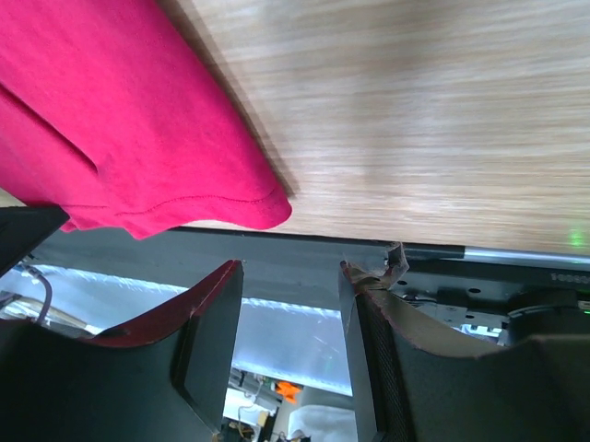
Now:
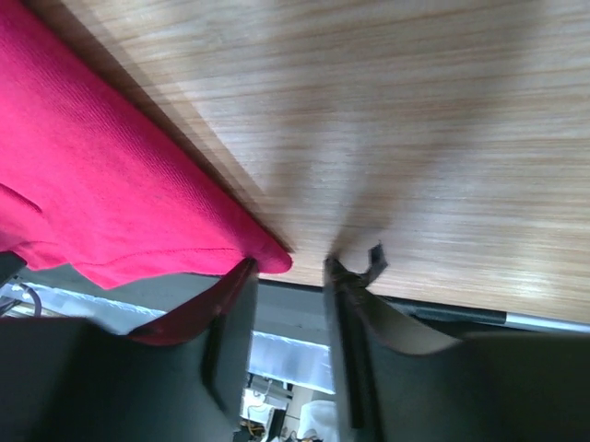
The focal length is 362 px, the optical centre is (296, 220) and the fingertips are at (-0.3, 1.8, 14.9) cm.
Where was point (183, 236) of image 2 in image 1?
[214, 181]
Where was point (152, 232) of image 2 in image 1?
[190, 176]
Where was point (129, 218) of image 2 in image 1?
[175, 162]
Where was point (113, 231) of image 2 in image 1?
[158, 176]
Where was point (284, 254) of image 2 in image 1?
[286, 202]
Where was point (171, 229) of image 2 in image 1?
[206, 173]
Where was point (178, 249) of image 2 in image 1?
[206, 195]
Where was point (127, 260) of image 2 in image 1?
[163, 207]
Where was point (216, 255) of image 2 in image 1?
[232, 206]
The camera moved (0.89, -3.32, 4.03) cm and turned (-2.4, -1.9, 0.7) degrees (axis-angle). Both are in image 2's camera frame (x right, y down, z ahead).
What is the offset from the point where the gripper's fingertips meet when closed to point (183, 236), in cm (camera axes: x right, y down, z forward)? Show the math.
In image 1: (214, 181)
Lens distortion: small
Corrected for the turn = (214, 181) rotated by (2.4, 1.9, -0.7) degrees = (226, 167)
Disparity in y = 167 − 236 = -69 px
Pixels from centre = 167 − 220 = -53 px
Depth = (focal length × move down − pixels from centre × move ahead) ÷ disparity = (362 × (-3.32) − (-53) × 4.03) ÷ (-69) = (-1201.84 − (-213.59)) ÷ (-69) = -988.25 ÷ (-69) = 14.3 cm
Right of the camera = (x − centre x) × depth ÷ focal length = (183 − 296) × 14.3 ÷ 362 = -4.5 cm
Down from the camera = (y − centre y) × depth ÷ focal length = (236 − 220) × 14.3 ÷ 362 = 0.6 cm
From the fingertips = (right, down, depth) − fingertips = (-4.5, 0.6, 14.3) − (-0.3, 1.8, 14.9) = (-4.2, -1.2, -0.6) cm
Between the fingers? maybe
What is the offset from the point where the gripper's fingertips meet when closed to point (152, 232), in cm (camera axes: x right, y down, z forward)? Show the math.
In image 1: (190, 176)
Lens distortion: small
Corrected for the turn = (190, 176) rotated by (2.4, 1.9, -0.7) degrees = (202, 162)
Disparity in y = 162 − 232 = -70 px
Pixels from centre = 162 − 220 = -58 px
Depth = (focal length × move down − pixels from centre × move ahead) ÷ disparity = (362 × (-3.32) − (-58) × 4.03) ÷ (-70) = (-1201.84 − (-233.74)) ÷ (-70) = -968.1 ÷ (-70) = 13.8 cm
Right of the camera = (x − centre x) × depth ÷ focal length = (152 − 296) × 13.8 ÷ 362 = -5.5 cm
Down from the camera = (y − centre y) × depth ÷ focal length = (232 − 220) × 13.8 ÷ 362 = 0.5 cm
From the fingertips = (right, down, depth) − fingertips = (-5.5, 0.5, 13.8) − (-0.3, 1.8, 14.9) = (-5.2, -1.3, -1.1) cm
Between the fingers? no
